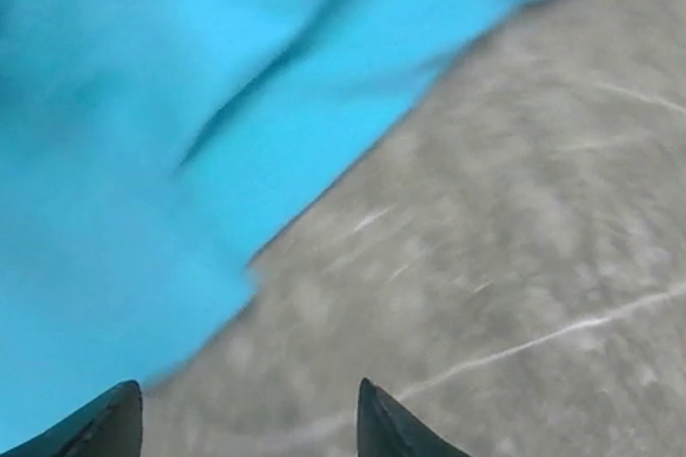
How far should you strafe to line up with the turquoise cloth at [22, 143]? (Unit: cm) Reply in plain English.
The left/right displacement of the turquoise cloth relative to the tool tip is 7.7 cm left.

